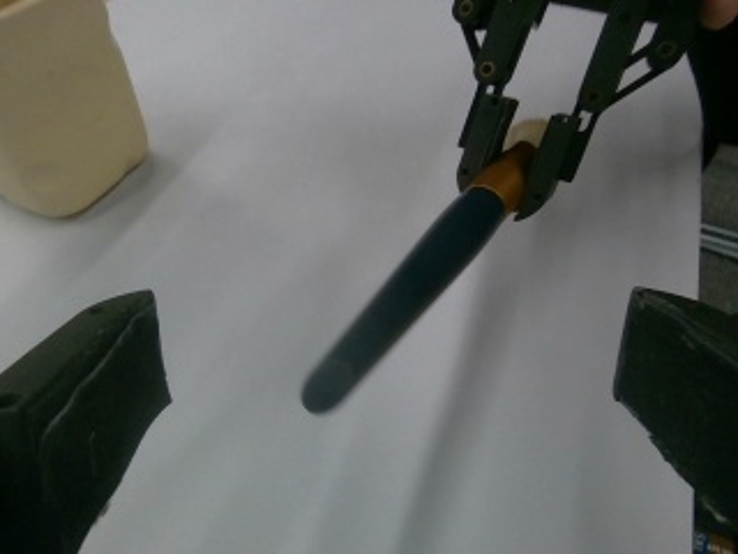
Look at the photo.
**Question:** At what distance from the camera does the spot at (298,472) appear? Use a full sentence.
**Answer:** The spot at (298,472) sits 19.7 centimeters from the camera.

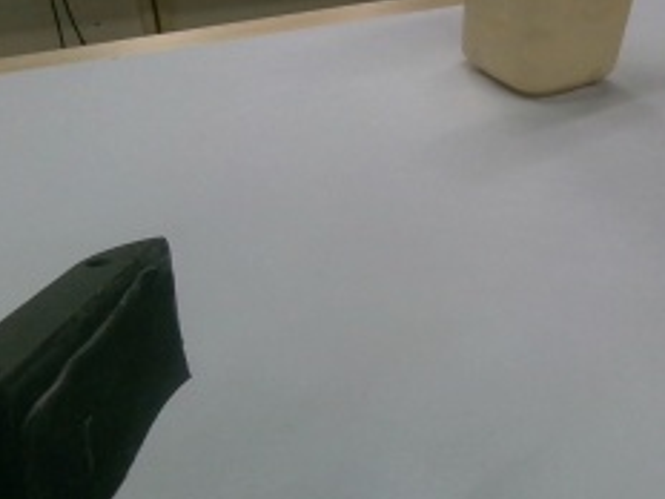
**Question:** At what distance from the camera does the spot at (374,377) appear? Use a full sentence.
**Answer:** The spot at (374,377) sits 20.1 centimeters from the camera.

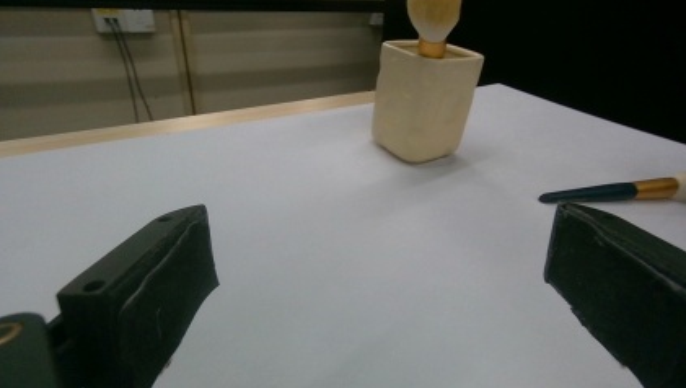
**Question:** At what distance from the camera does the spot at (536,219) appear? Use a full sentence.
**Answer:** The spot at (536,219) sits 30.8 centimeters from the camera.

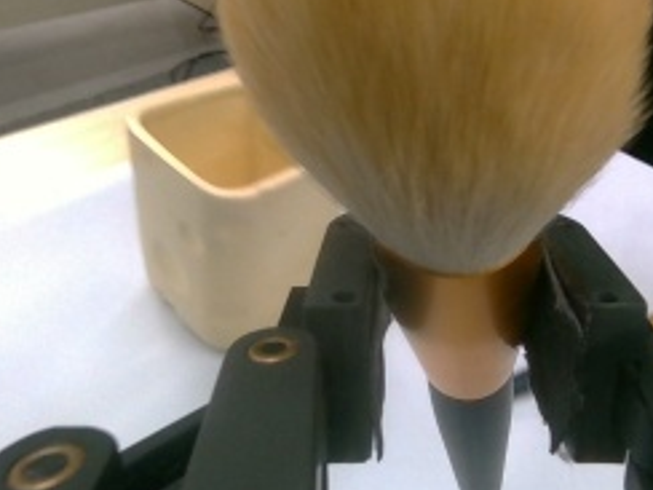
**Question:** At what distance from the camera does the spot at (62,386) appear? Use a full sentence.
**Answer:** The spot at (62,386) sits 28.9 centimeters from the camera.

